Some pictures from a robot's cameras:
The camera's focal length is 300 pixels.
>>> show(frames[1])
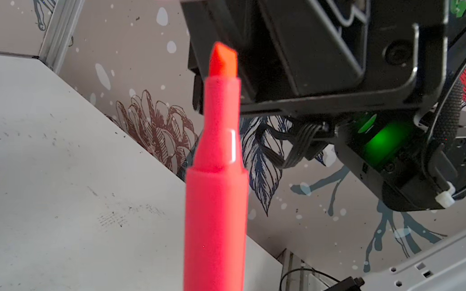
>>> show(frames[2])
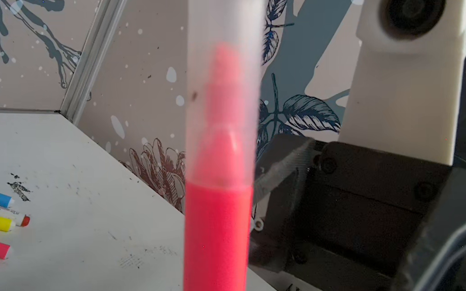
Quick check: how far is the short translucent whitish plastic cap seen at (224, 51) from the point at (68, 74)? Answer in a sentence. That's roughly 85.2 cm.
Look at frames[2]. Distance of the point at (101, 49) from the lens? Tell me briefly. Roughly 78.8 cm from the viewpoint.
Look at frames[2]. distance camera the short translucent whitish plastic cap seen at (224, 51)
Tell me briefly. Depth: 5.9 cm.
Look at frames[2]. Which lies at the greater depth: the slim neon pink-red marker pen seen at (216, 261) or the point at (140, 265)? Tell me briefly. Looks like the point at (140, 265).
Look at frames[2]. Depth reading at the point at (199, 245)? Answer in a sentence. The depth is 6.2 cm.
